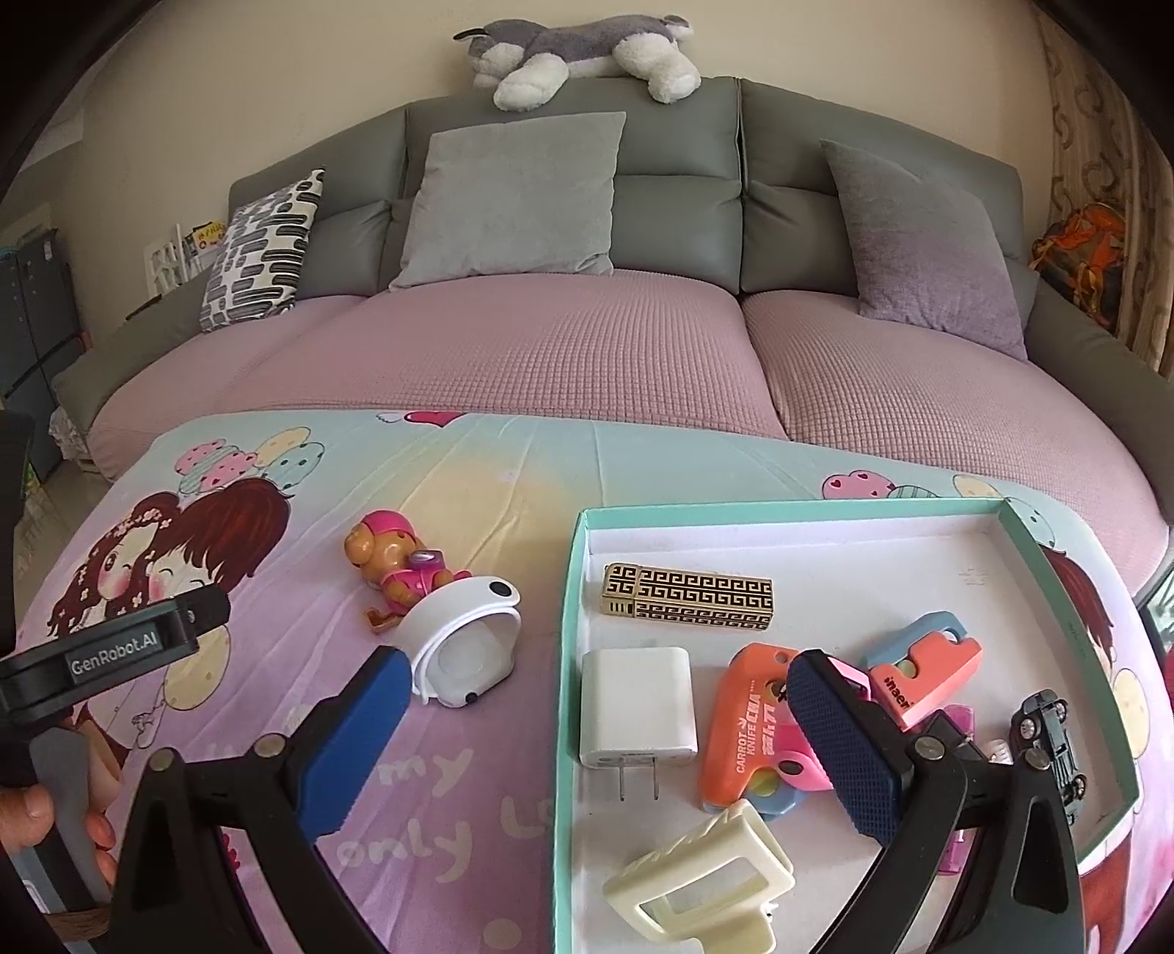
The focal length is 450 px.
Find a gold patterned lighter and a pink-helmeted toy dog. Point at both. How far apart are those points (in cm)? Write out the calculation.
Gold patterned lighter: at (687, 596), depth ≈ 19.8 cm
Pink-helmeted toy dog: at (399, 569), depth ≈ 20.8 cm
Gap across the image ≈ 13.9 cm
Depth gap = 20.8 − 19.8 = 1.0 cm
Straight-line distance = √(gap across the image² + depth gap²) = √(13.9² + 1.0²) = 13.9 cm
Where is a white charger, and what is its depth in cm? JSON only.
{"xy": [637, 706], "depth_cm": 15.0}
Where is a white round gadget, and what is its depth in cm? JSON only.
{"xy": [464, 649], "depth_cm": 18.6}
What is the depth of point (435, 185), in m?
0.637
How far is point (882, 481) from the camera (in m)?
0.274
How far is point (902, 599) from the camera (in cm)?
20.2
